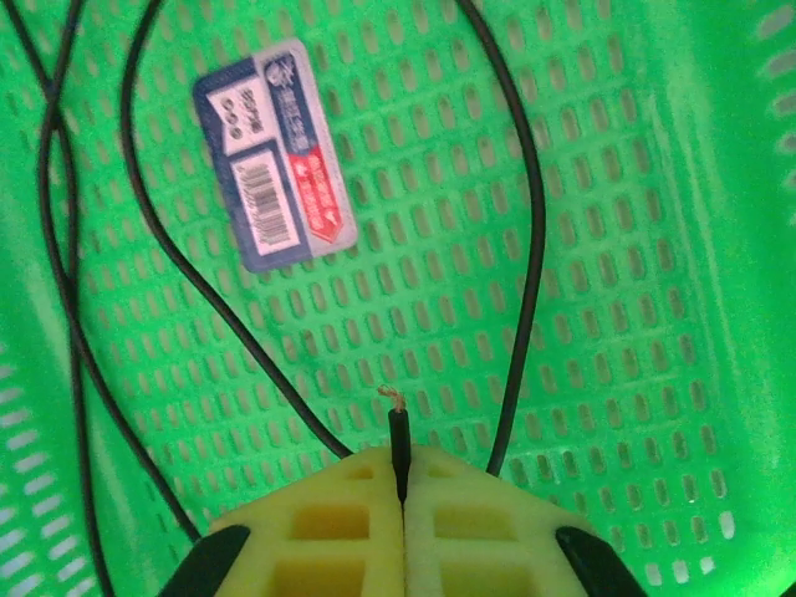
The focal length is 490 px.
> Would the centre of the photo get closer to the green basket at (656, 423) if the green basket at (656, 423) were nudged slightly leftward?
Yes
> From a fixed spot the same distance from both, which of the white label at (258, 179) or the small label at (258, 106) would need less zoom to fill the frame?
The small label
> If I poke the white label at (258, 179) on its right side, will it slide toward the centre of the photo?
No
